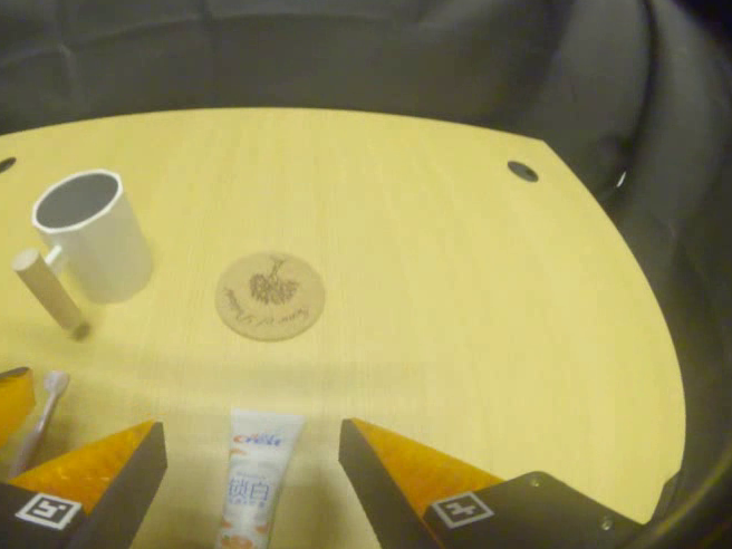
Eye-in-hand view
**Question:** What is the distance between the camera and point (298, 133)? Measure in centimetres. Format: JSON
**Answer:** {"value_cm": 46.5}

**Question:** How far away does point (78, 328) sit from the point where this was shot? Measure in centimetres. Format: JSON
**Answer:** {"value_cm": 20.6}

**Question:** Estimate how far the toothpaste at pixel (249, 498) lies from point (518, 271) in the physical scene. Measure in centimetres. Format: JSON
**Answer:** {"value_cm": 32.4}

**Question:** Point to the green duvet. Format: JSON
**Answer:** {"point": null}

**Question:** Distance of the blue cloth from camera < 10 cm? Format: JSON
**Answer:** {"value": null}

